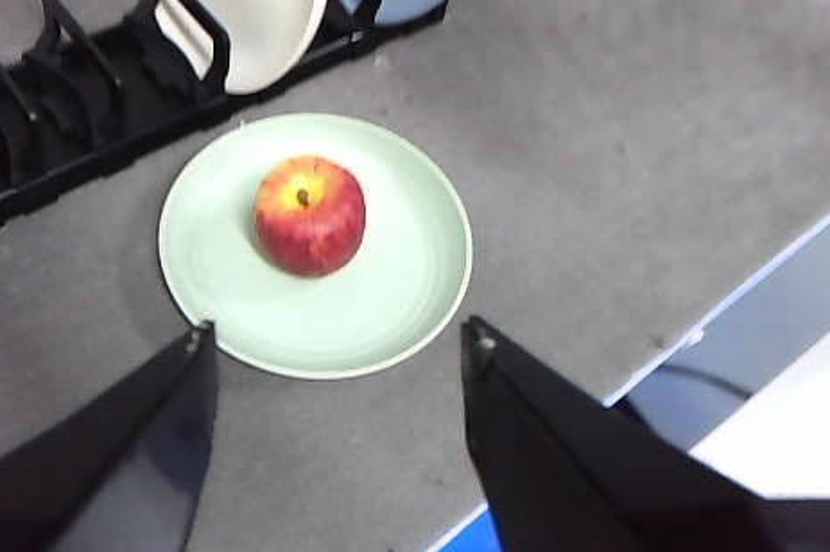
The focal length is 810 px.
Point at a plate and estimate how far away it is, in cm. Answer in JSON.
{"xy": [400, 291], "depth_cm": 52.3}
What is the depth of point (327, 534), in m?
0.438
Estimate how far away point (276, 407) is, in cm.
47.6
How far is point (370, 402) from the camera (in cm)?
48.4
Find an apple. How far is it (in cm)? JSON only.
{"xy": [307, 214], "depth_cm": 48.1}
